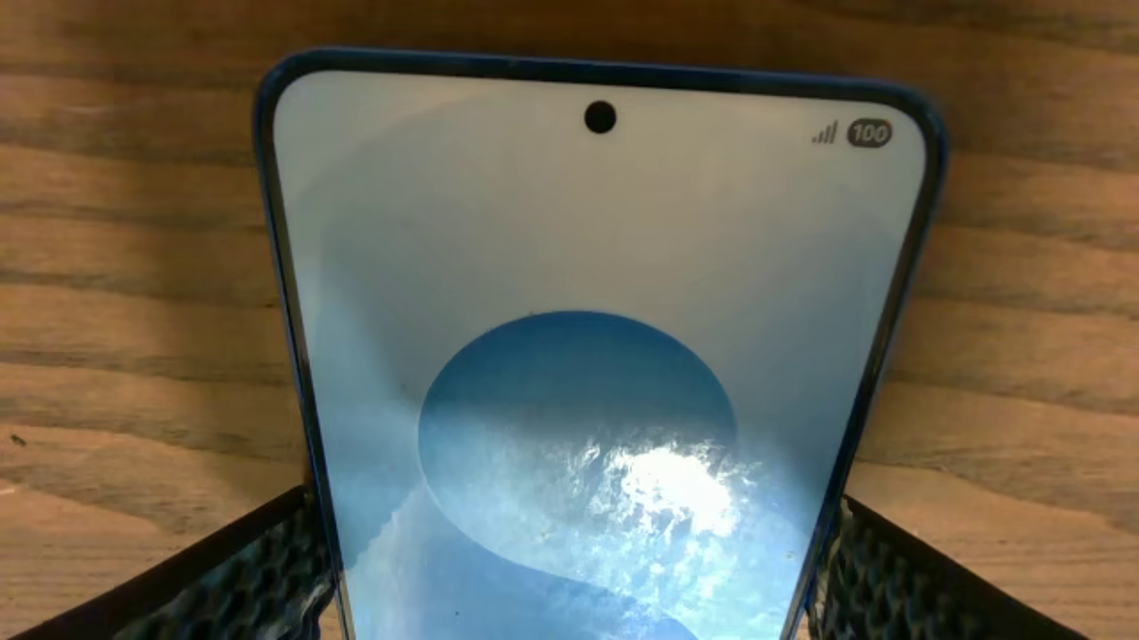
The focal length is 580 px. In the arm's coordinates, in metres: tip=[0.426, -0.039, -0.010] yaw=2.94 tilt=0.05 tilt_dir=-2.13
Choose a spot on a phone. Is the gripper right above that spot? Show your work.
Phone: pixel (595, 246)
Spot straight below the gripper: (568, 524)
Offset right in the picture ~ 0.003 m
Offset up in the picture ~ 0.051 m
Picture right, in the arm's axes = (cos(yaw), sin(yaw)) = (cos(2.94), sin(2.94)) = (-0.980, 0.200)
Picture up, in the arm's axes = (-sin(yaw), cos(yaw)) = (-0.200, -0.980)
Move = offset right * picture right + offset up * picture up = 0.003 * (-0.980, 0.200) + 0.051 * (-0.200, -0.980) = (-0.013, -0.049) m
New position = tip + move = (0.426, -0.039) + (-0.013, -0.049) = (0.413, -0.088) m
Distance to move = sqrt((-0.013)**2 + (-0.049)**2) = 0.051 m
Lined up (within 0.02 m)? 0.051 >= 0.02, so no
